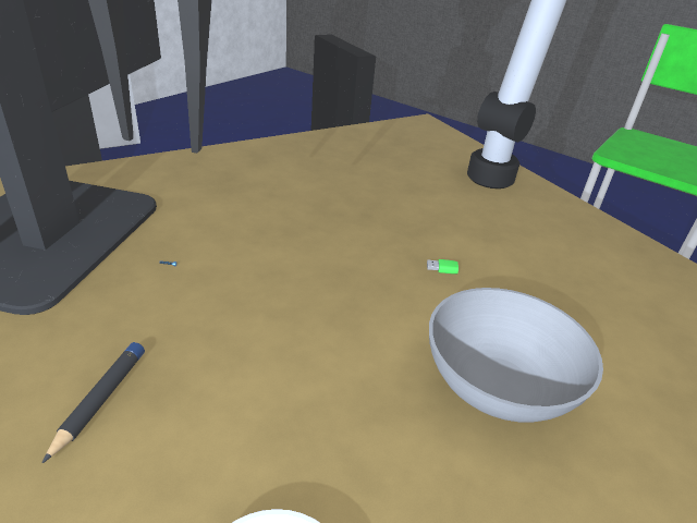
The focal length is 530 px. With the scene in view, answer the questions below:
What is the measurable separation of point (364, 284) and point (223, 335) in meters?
0.151

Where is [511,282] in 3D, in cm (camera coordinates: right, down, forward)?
(17.3, 2.3, 55.9)

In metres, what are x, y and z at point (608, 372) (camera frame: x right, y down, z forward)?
(0.228, 0.097, 0.462)

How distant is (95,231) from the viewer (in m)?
0.559

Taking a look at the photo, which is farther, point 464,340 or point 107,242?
point 107,242

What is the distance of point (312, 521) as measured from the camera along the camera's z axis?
12.17 inches

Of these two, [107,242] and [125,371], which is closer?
[125,371]

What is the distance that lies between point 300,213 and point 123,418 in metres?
0.329

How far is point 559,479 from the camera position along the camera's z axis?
0.371 m

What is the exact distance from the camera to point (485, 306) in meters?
0.469

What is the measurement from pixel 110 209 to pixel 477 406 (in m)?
0.453

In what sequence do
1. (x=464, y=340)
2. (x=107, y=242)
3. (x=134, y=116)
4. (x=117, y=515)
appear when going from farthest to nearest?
(x=134, y=116) → (x=107, y=242) → (x=464, y=340) → (x=117, y=515)

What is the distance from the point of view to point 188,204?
0.639 meters

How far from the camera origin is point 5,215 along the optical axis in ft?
1.873

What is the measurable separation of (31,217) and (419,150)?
543mm

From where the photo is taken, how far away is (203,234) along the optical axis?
23.14 inches

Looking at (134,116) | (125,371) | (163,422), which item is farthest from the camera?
(134,116)

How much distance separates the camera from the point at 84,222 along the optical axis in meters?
0.571

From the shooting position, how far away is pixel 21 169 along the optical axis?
0.475 m

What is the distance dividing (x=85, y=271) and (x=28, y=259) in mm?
58

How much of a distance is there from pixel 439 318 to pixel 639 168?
168.4 centimetres

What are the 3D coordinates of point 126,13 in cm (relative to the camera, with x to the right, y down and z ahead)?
(-26.4, -29.5, 62.6)

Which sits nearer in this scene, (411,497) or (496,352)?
(411,497)
